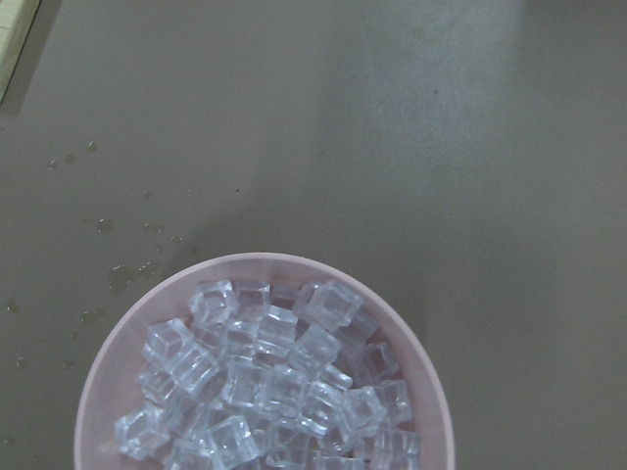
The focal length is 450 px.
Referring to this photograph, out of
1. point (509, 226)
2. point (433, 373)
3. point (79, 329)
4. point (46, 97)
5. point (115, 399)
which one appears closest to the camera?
point (433, 373)

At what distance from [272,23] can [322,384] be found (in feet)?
0.947

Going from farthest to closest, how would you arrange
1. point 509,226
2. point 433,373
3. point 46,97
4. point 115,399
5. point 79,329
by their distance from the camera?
point 46,97 → point 79,329 → point 509,226 → point 115,399 → point 433,373

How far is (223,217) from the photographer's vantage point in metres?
0.356

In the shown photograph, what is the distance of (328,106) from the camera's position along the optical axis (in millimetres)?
361

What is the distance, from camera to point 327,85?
0.364m

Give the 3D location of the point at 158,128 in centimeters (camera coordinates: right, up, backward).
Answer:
(-12.9, 8.7, -37.4)

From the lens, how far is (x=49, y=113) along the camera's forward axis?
0.388 m

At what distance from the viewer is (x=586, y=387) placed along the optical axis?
30.9cm

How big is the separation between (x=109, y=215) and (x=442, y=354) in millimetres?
280

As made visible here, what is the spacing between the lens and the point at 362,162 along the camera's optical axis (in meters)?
0.351

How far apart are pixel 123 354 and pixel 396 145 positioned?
0.239m

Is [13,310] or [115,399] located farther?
[13,310]

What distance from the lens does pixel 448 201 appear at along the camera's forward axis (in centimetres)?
33.9

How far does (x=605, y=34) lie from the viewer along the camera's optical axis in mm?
346

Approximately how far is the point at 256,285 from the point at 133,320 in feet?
0.244

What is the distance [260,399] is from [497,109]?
0.270m

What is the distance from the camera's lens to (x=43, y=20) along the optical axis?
40.5cm

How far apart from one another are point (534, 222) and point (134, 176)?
0.312m

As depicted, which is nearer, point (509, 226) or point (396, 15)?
point (509, 226)

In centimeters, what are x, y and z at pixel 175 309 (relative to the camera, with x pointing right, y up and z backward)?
(-8.7, -4.8, -28.2)

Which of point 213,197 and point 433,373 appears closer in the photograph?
point 433,373

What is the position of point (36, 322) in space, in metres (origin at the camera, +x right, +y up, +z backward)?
(-0.221, -0.071, -0.360)
